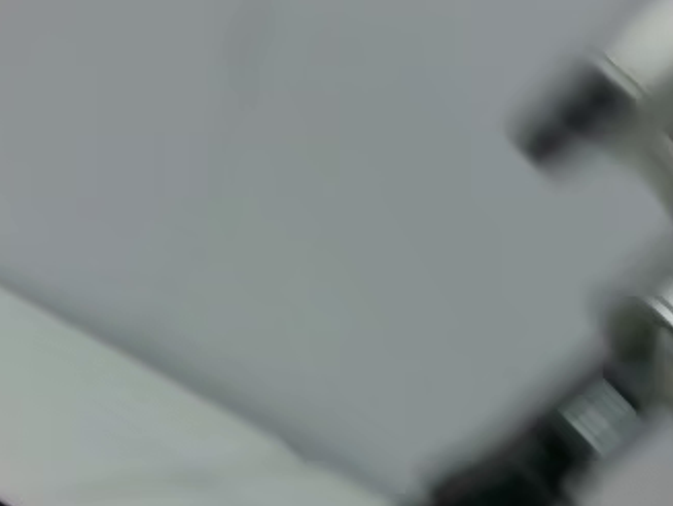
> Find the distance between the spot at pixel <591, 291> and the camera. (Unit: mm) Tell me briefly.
The depth is 901 mm.
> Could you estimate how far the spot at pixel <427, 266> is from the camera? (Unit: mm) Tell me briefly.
Depth: 940 mm.
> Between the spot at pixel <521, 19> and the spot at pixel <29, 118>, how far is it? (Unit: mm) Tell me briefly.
My estimate is 417 mm.
